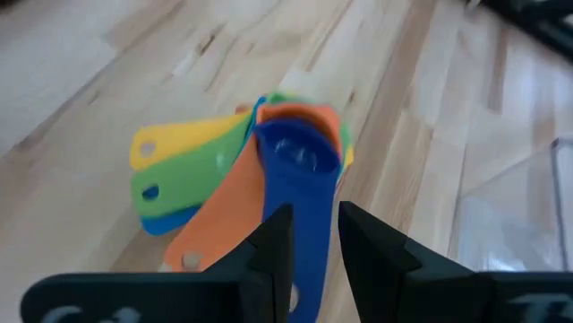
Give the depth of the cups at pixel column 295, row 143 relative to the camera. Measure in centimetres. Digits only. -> 17.4
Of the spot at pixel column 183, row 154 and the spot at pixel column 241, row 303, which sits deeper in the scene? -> spot at pixel column 183, row 154
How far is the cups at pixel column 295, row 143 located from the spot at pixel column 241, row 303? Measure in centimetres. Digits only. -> 14.1
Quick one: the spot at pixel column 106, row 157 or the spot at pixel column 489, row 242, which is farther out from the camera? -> spot at pixel column 489, row 242
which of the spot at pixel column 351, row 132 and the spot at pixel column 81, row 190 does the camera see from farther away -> spot at pixel column 351, row 132
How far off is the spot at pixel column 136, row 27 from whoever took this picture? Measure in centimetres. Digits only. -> 26.9
